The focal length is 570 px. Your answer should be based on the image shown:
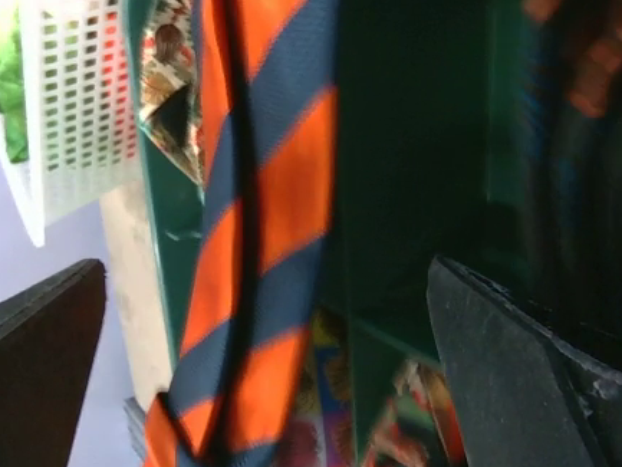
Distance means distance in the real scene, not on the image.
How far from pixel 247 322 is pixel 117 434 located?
725 mm

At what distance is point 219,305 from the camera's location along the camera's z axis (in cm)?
14.5

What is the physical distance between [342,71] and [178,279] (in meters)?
0.15

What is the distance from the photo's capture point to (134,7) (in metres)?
0.22

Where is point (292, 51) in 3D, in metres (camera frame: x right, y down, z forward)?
(-0.004, -0.040, 0.122)

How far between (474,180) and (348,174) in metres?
0.06

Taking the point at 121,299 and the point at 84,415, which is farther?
the point at 84,415

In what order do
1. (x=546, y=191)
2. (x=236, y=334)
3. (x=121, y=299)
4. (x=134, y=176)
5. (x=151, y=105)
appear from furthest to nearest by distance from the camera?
(x=121, y=299) > (x=134, y=176) > (x=151, y=105) > (x=236, y=334) > (x=546, y=191)

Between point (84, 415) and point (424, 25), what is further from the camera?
point (84, 415)

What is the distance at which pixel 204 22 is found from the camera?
137 mm

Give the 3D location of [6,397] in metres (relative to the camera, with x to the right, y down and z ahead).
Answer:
(-0.049, 0.026, 0.088)

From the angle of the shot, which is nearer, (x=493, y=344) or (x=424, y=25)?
(x=493, y=344)

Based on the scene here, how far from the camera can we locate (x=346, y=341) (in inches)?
7.36

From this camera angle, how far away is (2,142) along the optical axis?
1.609ft

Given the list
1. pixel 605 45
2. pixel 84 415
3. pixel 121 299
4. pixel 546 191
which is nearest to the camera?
pixel 605 45

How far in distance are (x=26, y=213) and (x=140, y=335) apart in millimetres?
234

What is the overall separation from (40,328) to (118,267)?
58.0cm

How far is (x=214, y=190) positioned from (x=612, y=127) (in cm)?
8.8

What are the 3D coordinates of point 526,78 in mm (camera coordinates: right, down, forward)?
(38, -28, 102)

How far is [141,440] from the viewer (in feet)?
2.47

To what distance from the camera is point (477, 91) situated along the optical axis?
187 millimetres

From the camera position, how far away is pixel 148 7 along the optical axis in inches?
8.74

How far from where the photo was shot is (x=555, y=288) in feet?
0.38
